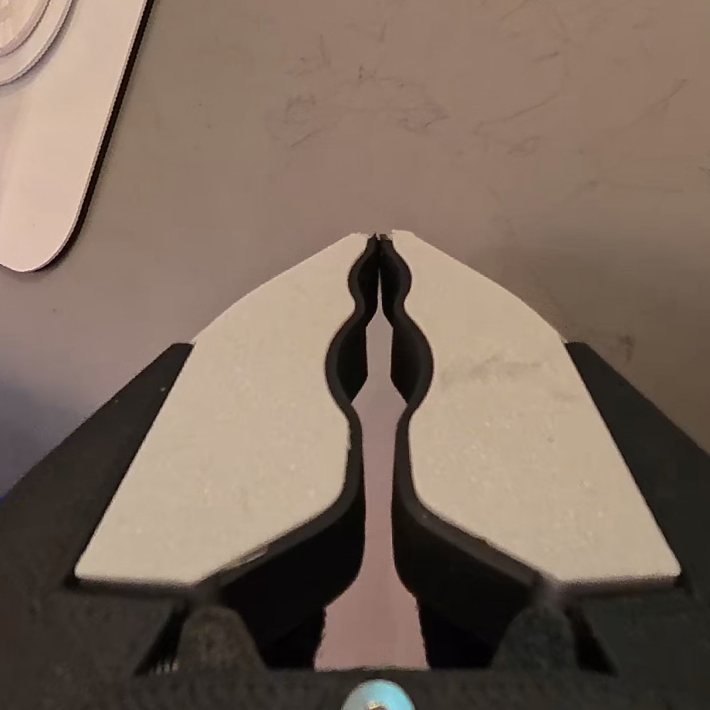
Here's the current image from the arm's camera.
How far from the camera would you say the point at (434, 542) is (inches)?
About 2.8 inches.
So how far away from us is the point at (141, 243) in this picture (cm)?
About 22.5 centimeters.
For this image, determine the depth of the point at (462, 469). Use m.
It's about 0.076 meters away.
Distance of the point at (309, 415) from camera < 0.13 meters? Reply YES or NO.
YES
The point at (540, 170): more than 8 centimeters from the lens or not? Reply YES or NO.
YES
